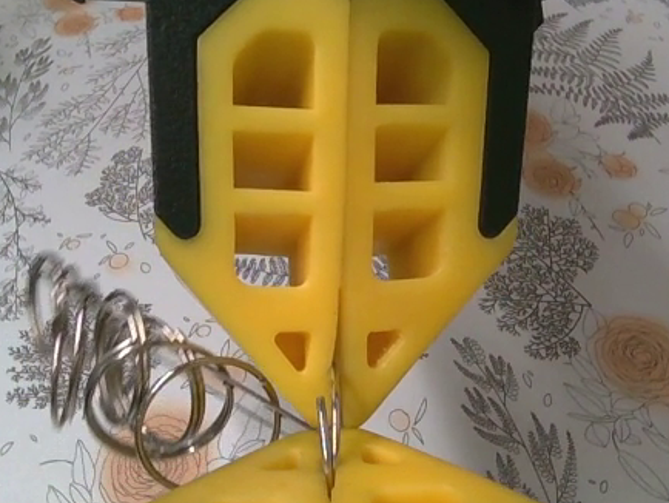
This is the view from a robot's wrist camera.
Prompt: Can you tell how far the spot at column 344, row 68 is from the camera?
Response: approx. 80 millimetres

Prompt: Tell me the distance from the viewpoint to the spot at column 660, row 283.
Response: approx. 271 millimetres

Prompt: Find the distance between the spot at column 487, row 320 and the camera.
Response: approx. 258 millimetres

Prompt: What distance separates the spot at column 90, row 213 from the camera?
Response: approx. 293 millimetres

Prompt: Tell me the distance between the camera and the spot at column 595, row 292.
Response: approx. 268 millimetres

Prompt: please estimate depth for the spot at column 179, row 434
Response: approx. 224 millimetres

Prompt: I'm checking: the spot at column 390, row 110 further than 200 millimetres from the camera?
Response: no

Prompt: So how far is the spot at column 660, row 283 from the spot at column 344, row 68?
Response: approx. 243 millimetres

